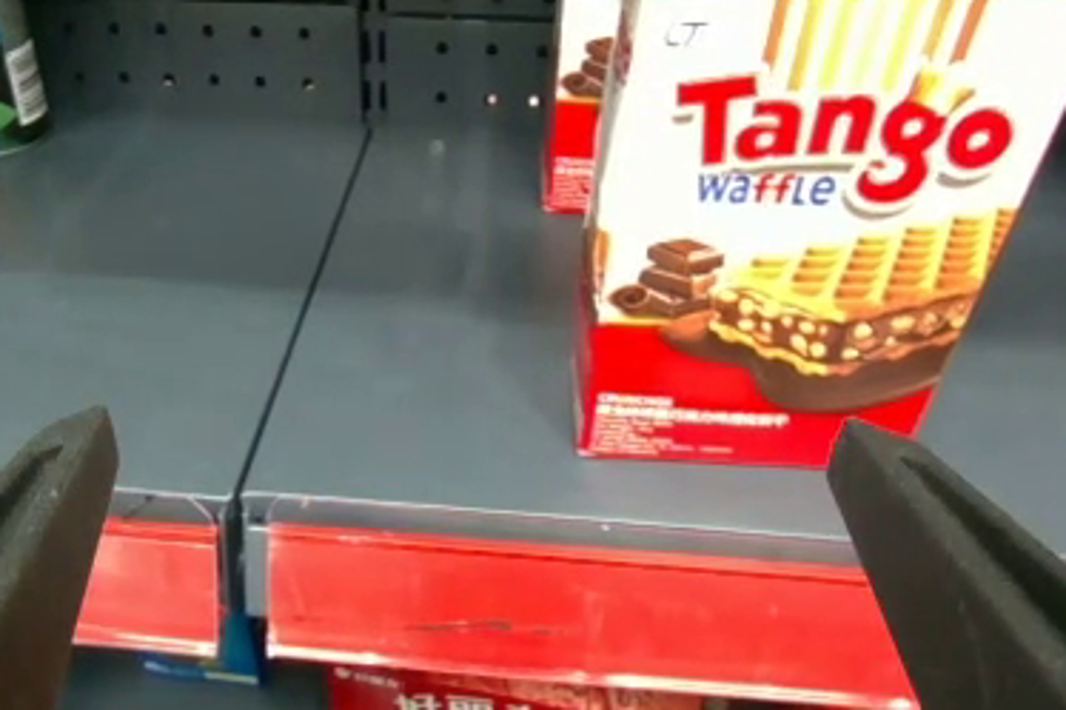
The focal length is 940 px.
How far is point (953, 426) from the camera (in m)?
0.30
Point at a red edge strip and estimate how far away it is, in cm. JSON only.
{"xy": [719, 625], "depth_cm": 26.9}
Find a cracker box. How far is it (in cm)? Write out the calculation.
Location: (839, 89)
Opposite edges: (596, 194), (1014, 215)
Size in the image = √((1014 - 596)² + (215 - 194)²) = 419 px
Actual size ≈ 10.4 cm
Depth = focal length · actual size / size in the image = 940 · 10.4 / 419 = 23.3 cm
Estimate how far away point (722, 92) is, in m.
0.21
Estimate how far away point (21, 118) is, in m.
0.45
